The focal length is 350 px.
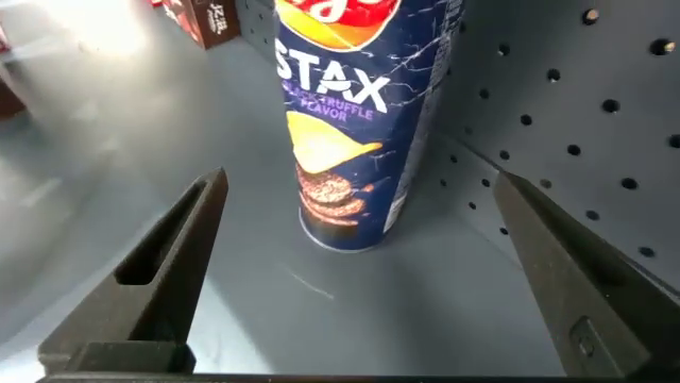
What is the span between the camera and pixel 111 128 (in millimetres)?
292

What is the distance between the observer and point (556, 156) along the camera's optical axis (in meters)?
0.168

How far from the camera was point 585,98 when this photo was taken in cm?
14.4

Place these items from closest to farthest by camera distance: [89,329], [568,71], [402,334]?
[89,329], [568,71], [402,334]

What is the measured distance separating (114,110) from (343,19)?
281 mm

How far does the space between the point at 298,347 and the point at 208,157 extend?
160 mm

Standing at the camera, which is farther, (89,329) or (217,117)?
(217,117)

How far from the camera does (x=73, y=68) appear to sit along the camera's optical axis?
0.333m

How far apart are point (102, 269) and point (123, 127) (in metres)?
0.127

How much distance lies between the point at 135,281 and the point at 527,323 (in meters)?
0.217

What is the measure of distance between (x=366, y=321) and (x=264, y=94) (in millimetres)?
215

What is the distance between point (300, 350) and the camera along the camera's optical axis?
0.208m

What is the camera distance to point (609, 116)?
0.141m

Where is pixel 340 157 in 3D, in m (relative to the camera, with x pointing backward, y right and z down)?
(-0.158, 0.001, -0.015)

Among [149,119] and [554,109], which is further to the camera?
[149,119]

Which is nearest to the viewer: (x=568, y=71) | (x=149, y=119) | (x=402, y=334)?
(x=568, y=71)

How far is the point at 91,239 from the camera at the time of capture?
9.40 inches

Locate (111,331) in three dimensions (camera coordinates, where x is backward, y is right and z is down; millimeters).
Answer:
(-64, -43, 26)

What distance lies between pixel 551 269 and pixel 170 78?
1.128ft

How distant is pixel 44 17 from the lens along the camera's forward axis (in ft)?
1.243

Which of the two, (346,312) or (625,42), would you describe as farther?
(346,312)

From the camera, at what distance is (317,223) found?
0.215 metres

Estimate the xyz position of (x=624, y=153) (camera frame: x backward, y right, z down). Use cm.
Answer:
(-14.4, 12.0, -1.5)
